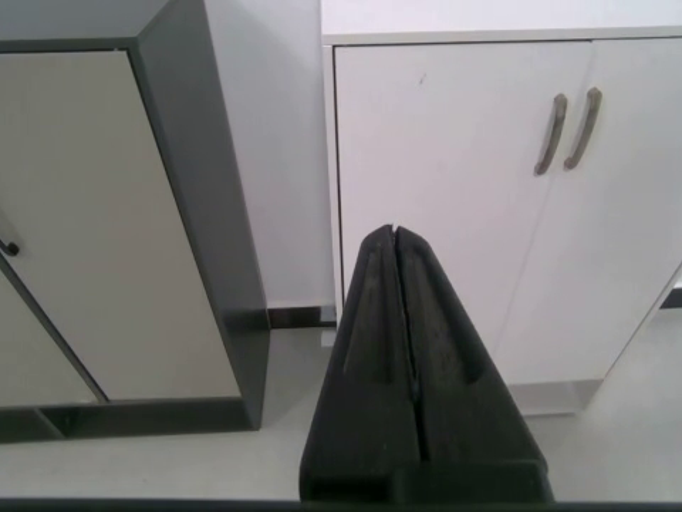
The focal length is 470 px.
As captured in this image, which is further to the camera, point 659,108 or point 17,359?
point 17,359

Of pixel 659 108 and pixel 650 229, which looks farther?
pixel 650 229

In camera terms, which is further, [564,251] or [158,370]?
[158,370]

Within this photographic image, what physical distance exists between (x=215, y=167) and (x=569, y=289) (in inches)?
23.96

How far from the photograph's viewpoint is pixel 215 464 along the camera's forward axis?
3.206ft

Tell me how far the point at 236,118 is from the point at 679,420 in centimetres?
116.0

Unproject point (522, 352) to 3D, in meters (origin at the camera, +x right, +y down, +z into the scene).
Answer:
(0.346, 0.184, 0.872)

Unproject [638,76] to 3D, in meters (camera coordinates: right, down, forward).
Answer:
(0.330, -0.199, 0.504)

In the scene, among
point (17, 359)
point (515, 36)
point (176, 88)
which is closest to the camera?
point (515, 36)

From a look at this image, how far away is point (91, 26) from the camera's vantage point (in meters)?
0.49

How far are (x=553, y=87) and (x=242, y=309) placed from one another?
26.12 inches

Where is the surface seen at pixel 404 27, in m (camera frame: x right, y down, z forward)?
(0.065, -0.233, 0.475)

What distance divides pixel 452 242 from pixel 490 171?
121 mm

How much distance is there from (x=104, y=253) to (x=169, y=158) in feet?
0.63

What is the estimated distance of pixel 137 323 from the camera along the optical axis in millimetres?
758

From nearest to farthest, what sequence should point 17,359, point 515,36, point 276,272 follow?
point 515,36
point 17,359
point 276,272

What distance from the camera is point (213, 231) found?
733 millimetres

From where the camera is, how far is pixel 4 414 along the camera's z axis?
37.76 inches

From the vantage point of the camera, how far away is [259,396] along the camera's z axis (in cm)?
103.6

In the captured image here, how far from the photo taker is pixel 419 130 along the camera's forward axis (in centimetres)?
53.7

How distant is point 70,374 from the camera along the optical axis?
84.8 cm

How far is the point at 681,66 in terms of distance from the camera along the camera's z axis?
0.50 meters

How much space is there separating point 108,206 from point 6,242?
0.532 ft
